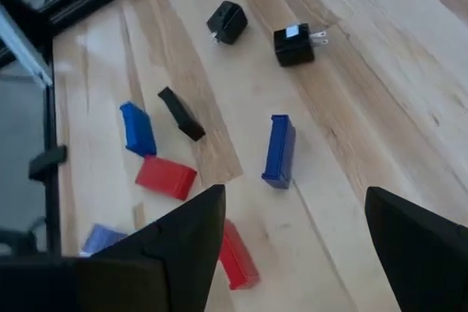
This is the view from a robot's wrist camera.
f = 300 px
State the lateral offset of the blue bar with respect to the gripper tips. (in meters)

0.001 to the left

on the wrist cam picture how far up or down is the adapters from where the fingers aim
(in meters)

0.043 up

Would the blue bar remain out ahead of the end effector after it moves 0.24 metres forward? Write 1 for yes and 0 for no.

0

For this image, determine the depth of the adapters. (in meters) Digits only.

0.313

